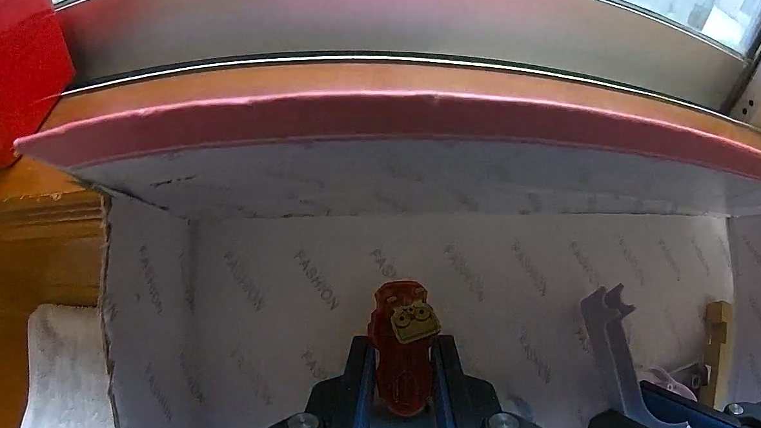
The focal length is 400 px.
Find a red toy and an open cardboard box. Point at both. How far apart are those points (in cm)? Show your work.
Red toy: at (402, 361), depth: about 11.7 cm
Open cardboard box: at (263, 277), depth: about 13.5 cm
Offset in the image plane: about 5.5 cm
Depth offset = 13.5 - 11.7 = 1.8 cm
Straight-line distance = sqrt(offset in the image plane^2 + depth offset^2) = sqrt(5.5^2 + 1.8^2) = 5.8 cm
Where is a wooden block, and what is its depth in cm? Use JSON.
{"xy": [716, 348], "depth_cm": 14.8}
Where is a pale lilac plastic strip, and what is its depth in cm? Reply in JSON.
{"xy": [612, 348], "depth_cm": 13.1}
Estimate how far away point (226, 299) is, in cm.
13.2
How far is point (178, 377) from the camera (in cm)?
11.6
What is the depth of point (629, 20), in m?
0.218
